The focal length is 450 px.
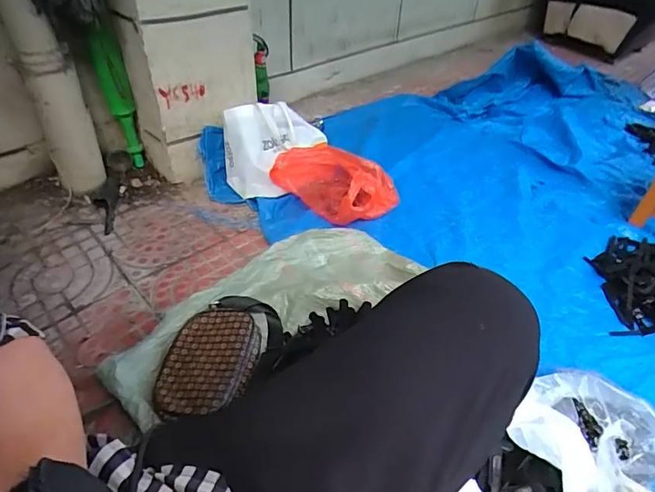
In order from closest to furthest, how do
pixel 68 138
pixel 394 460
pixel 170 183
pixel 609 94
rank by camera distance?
1. pixel 394 460
2. pixel 68 138
3. pixel 170 183
4. pixel 609 94

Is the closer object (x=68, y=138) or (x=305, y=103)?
(x=68, y=138)

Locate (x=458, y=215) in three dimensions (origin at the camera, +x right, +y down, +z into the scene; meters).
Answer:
(0.365, -0.085, 1.258)

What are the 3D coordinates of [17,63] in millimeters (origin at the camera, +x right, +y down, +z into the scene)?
(-662, -389, 972)

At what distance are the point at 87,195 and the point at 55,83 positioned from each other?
28.3 centimetres

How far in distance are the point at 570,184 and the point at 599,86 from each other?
77.8cm

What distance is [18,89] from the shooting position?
1010mm

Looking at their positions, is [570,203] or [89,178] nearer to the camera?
[89,178]

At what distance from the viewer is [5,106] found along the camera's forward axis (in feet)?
3.387

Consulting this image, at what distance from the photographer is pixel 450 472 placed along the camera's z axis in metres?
0.340

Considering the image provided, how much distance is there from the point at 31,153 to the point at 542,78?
1.624 meters

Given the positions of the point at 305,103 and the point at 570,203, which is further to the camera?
the point at 305,103

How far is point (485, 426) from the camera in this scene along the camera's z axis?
35.6 cm

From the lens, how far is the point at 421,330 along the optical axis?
0.341 meters

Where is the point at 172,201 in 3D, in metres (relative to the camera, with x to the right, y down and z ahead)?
(-0.415, -0.119, 1.215)

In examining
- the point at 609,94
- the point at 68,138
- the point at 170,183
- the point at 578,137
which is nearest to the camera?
the point at 68,138

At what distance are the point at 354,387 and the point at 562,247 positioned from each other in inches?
39.71

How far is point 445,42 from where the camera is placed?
6.530 feet

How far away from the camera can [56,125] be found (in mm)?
1062

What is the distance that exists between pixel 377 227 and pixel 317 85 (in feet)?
2.592

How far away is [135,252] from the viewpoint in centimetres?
107.1

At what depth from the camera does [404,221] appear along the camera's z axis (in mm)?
1226

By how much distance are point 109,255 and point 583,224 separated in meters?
1.206
